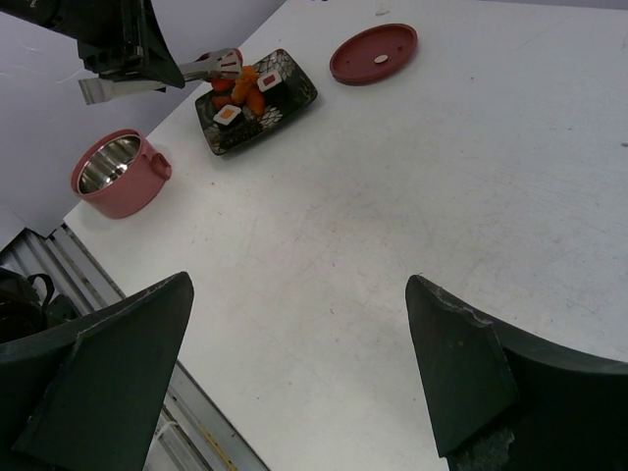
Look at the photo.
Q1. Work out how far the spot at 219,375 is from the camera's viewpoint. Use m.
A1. It's roughly 0.430 metres from the lens.

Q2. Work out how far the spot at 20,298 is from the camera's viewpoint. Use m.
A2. It's roughly 0.427 metres from the lens.

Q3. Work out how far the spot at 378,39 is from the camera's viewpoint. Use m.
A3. It's roughly 0.641 metres from the lens.

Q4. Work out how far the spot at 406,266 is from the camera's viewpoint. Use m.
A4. It's roughly 0.419 metres from the lens.

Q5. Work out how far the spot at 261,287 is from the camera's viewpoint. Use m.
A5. It's roughly 0.472 metres from the lens.

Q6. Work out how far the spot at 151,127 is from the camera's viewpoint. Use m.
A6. It's roughly 0.803 metres from the lens.

